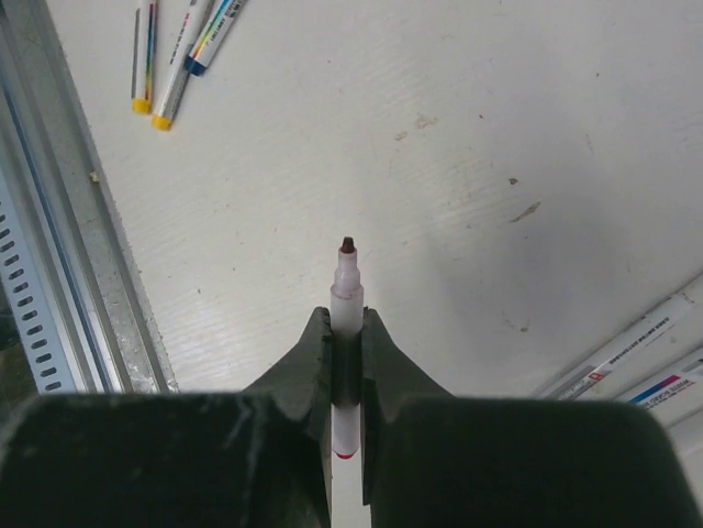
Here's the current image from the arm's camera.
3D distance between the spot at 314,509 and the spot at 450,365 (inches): 6.4
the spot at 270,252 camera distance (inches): 9.8
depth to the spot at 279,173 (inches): 9.5
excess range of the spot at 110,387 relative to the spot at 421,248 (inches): 3.0
